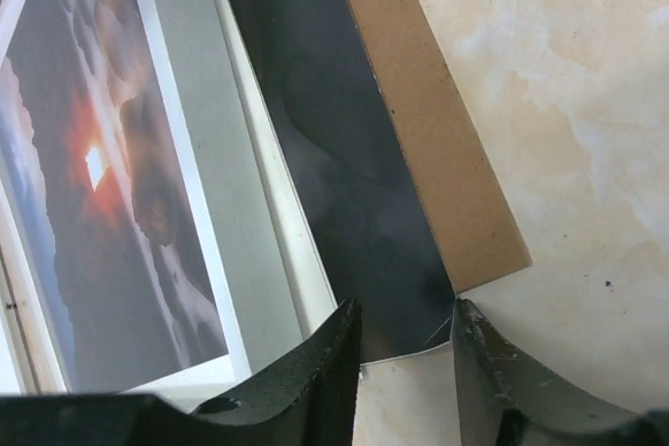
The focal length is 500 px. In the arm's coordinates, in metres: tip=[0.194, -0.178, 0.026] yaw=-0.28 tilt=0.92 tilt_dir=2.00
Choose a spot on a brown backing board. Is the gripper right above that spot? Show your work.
Brown backing board: pixel (479, 241)
Where the gripper would land: (429, 304)
Offset right in the picture ~ 0.016 m
Offset up in the picture ~ 0.022 m
Picture right, in the arm's axes = (cos(yaw), sin(yaw)) = (cos(-0.28), sin(-0.28)) = (0.961, -0.276)
Picture up, in the arm's axes = (-sin(yaw), cos(yaw)) = (0.276, 0.961)
Move = offset right * picture right + offset up * picture up = 0.016 * (0.961, -0.276) + 0.022 * (0.276, 0.961) = (0.021, 0.017) m
New position = tip + move = (0.194, -0.178) + (0.021, 0.017) = (0.215, -0.161) m
Distance to move = sqrt(0.021**2 + 0.017**2) = 0.027 m
Lined up (within 0.02 m)? 0.027 >= 0.02, so no
